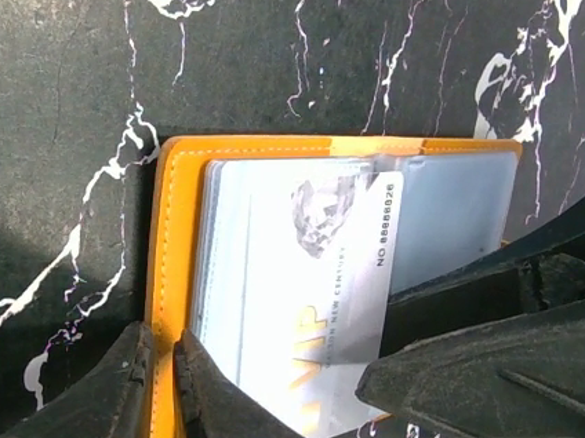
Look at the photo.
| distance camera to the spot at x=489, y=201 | 9.0 inches |
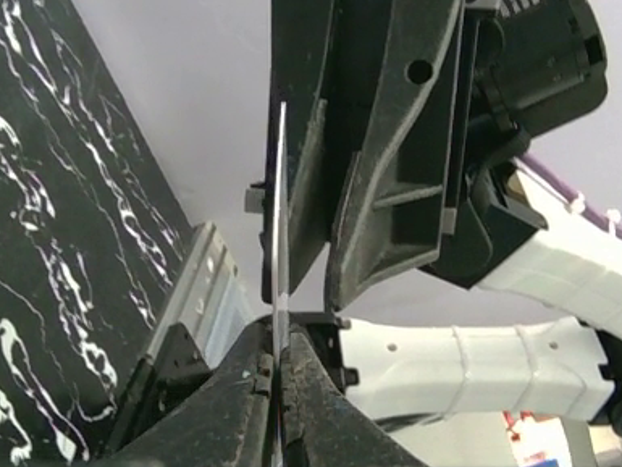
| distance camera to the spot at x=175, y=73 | 27.5 inches |
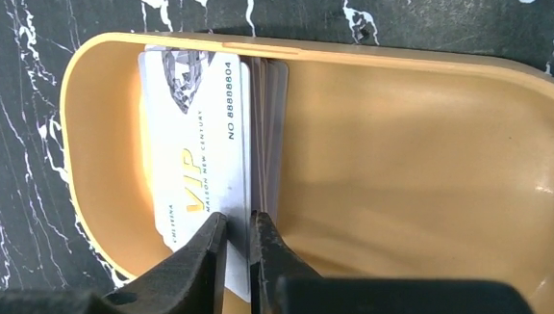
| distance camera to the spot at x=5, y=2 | 9.3 inches |
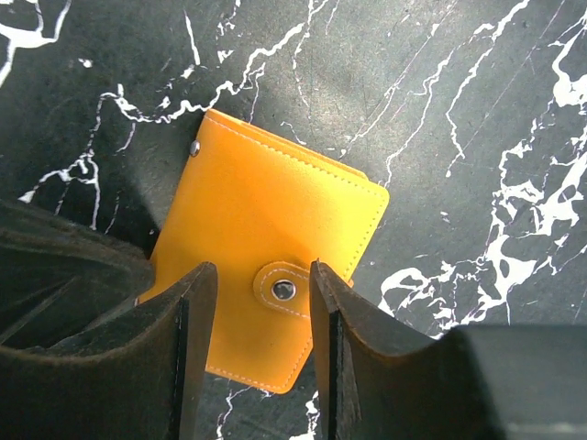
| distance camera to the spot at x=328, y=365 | 3.5 inches |
